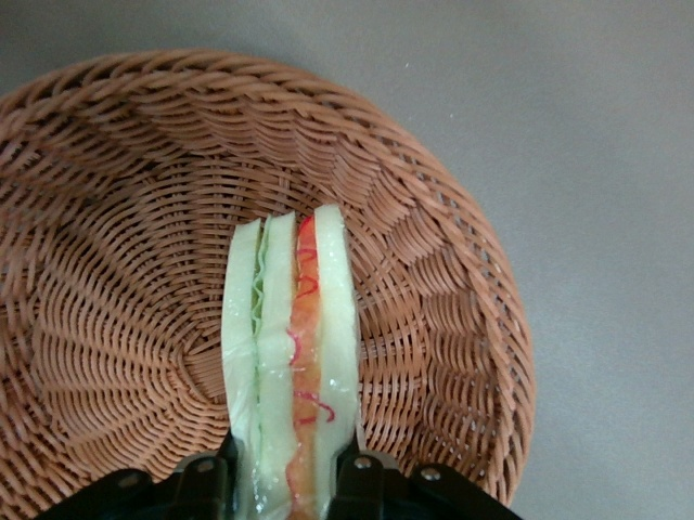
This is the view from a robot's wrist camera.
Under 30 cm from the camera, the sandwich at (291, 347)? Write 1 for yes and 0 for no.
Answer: 1
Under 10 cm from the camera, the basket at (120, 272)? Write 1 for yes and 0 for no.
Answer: 0
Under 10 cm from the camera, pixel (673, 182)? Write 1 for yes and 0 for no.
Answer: 0
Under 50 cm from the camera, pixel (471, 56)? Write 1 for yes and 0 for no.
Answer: 1
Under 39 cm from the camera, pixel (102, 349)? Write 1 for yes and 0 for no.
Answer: 1
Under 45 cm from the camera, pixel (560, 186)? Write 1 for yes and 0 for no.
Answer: 1
